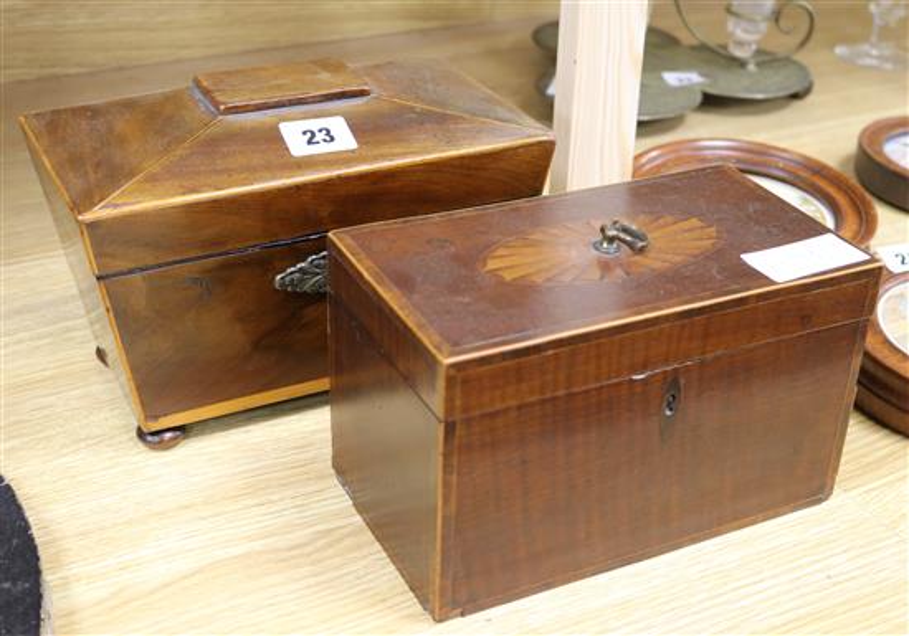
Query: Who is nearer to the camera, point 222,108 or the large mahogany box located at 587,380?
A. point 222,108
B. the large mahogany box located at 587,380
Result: B.
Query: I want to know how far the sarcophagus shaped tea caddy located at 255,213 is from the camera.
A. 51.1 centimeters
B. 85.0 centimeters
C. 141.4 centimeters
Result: B.
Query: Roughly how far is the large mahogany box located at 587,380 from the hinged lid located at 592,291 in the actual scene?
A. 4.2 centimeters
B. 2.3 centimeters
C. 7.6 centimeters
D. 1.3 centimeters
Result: A.
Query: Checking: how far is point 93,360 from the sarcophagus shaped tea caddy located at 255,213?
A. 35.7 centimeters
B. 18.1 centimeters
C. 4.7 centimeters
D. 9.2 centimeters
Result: B.
